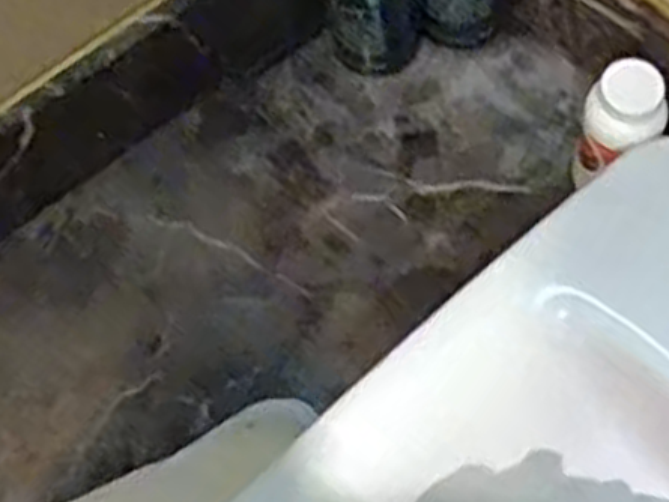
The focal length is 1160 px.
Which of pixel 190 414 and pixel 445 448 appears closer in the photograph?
pixel 445 448

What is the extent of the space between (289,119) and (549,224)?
246 mm

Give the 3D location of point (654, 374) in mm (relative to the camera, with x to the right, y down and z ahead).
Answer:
(184, 72, 657)

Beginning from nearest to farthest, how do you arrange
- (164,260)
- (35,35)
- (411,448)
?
(411,448) → (35,35) → (164,260)

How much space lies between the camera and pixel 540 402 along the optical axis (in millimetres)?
650

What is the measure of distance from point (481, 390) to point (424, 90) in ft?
0.911

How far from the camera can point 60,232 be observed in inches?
31.75

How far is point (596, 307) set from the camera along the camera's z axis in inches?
25.24

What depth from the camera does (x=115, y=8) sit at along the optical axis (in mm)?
746

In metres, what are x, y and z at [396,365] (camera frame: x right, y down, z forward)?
(0.034, 0.062, 0.634)

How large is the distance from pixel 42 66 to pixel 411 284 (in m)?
0.266

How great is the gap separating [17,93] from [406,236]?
26.0cm

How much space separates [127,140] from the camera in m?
0.815

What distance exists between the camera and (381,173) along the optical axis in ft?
2.664

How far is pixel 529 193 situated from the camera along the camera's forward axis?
0.792 meters

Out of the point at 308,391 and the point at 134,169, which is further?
the point at 134,169

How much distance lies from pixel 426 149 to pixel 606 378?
0.236 meters

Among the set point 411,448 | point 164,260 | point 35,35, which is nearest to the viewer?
point 411,448

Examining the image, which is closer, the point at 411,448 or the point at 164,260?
the point at 411,448

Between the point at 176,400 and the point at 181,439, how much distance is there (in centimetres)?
2.6

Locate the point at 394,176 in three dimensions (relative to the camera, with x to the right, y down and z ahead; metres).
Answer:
(0.042, -0.052, 0.809)

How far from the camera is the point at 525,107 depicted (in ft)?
2.683

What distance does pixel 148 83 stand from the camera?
0.799 meters
